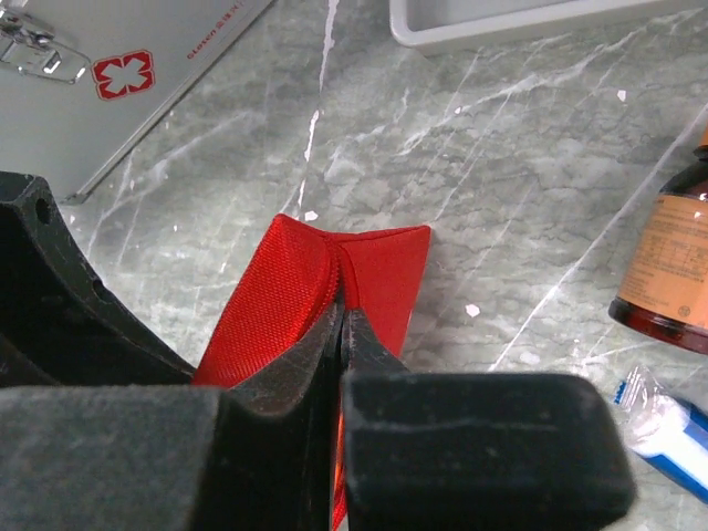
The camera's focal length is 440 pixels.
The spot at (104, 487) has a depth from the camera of 3 cm.
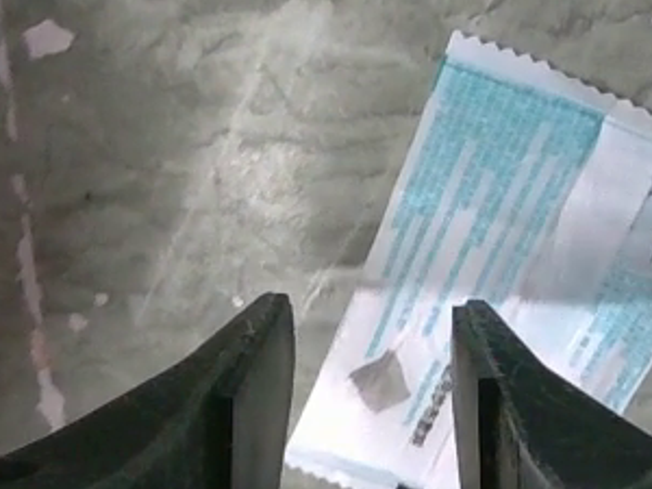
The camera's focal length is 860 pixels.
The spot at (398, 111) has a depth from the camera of 15 cm.
